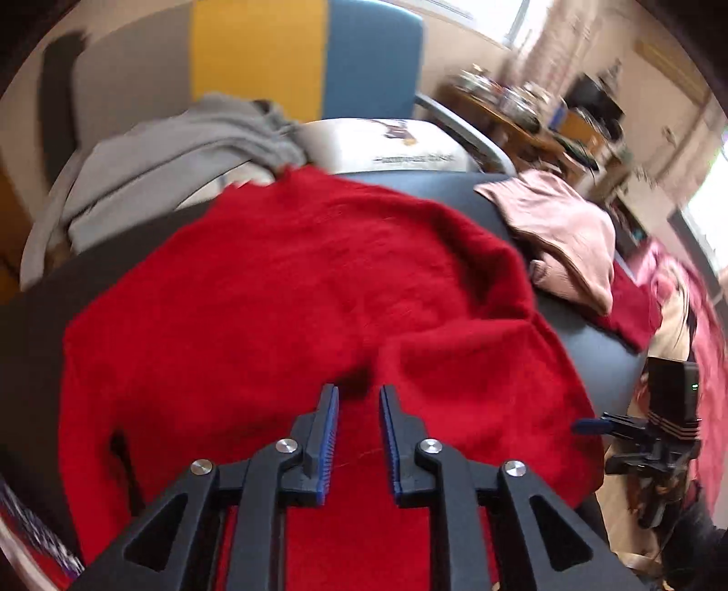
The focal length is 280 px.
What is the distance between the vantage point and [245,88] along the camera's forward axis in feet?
1.742

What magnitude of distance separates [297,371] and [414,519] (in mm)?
158

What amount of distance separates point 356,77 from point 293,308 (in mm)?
833

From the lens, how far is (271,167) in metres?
0.561

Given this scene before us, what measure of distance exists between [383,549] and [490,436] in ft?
0.437

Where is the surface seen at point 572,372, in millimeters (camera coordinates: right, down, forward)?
(274, 72, 276)

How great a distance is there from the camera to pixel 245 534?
0.141 ft

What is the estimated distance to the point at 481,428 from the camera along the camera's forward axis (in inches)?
8.15

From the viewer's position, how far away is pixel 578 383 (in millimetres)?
270

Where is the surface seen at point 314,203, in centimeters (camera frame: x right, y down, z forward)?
(-5.4, -13.6, 31.8)

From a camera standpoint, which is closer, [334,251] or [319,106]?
[334,251]

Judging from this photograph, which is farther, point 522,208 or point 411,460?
point 522,208

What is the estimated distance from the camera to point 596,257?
33.7cm

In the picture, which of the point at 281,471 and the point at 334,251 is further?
the point at 334,251

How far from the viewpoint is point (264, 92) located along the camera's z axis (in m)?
0.564

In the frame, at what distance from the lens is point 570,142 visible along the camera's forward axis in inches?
44.02

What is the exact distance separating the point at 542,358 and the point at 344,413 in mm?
247

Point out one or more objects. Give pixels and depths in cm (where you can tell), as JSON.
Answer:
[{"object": "darker red cloth", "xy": [632, 313]}, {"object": "dark round tabletop", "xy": [587, 346], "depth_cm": 32.8}, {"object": "grey garment", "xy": [183, 155], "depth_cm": 42.3}, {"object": "pink garment", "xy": [559, 228], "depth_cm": 36.5}]
